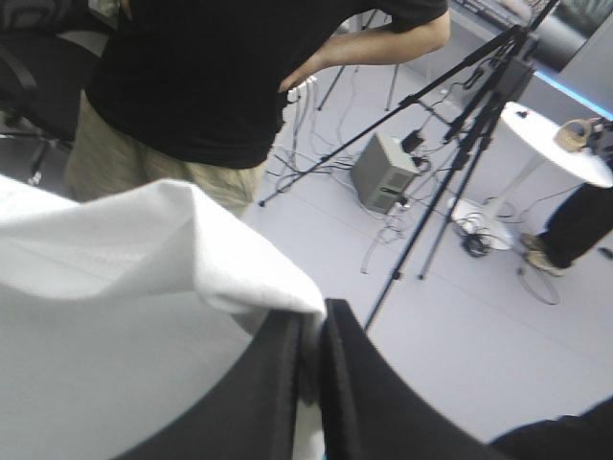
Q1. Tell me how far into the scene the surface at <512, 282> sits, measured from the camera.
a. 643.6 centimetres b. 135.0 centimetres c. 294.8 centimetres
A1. c

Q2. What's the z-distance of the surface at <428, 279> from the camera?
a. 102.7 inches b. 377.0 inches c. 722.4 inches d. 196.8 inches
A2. a

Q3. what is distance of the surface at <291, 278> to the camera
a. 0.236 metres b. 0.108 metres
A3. b

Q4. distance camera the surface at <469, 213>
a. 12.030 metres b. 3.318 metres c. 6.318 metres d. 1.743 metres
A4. b

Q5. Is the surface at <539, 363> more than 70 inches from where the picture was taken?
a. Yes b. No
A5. a

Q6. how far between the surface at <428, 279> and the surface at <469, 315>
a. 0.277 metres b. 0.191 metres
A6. a

